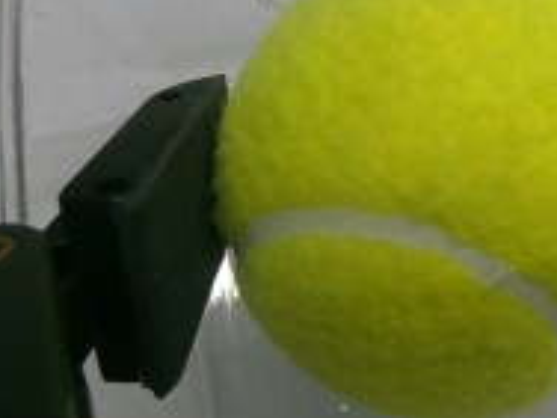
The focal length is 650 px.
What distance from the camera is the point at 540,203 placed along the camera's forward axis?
0.057 meters

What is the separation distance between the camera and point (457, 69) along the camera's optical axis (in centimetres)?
5.9

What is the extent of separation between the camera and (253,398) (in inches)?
5.95

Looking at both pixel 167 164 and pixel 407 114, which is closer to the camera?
pixel 407 114

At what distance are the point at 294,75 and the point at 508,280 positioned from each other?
30mm

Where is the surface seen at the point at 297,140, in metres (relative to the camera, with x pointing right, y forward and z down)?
(0.002, 0.065, -0.007)

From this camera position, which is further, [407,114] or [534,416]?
[534,416]

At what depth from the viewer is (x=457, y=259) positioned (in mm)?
59

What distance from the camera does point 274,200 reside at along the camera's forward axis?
68mm

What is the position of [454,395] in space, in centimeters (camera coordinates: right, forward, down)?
(2.0, 7.1, 2.1)

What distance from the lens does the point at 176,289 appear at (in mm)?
87

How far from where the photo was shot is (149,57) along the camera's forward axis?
0.172 m

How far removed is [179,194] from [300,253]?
0.026m

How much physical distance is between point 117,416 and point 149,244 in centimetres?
8.9

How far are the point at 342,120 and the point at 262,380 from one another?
10.2 centimetres

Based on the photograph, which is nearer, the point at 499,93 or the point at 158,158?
the point at 499,93

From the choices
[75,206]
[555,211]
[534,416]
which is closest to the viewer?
[555,211]

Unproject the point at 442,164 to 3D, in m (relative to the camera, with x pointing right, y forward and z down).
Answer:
(0.015, 0.057, -0.004)

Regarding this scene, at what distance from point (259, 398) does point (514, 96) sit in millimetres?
111

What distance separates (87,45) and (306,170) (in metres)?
0.096

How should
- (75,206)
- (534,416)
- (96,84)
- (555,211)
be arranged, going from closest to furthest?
(555,211)
(75,206)
(534,416)
(96,84)

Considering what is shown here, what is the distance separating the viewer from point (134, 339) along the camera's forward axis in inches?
3.24

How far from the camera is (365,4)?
0.066 m
